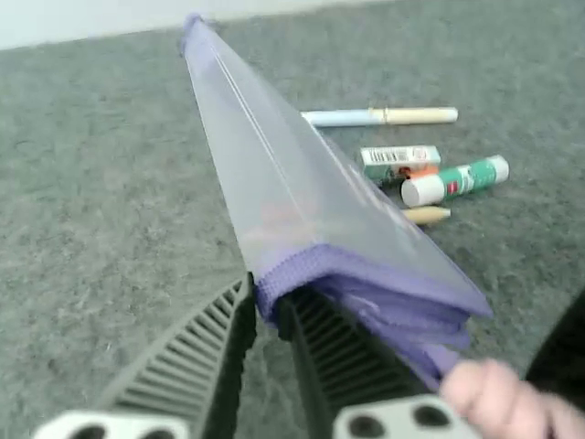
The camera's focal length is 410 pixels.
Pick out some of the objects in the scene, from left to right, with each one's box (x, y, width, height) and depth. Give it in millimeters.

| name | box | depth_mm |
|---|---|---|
| blue and yellow pen | [302, 107, 156, 20] | 336 |
| boxed eraser | [358, 145, 83, 41] | 295 |
| green glue stick | [401, 155, 108, 52] | 283 |

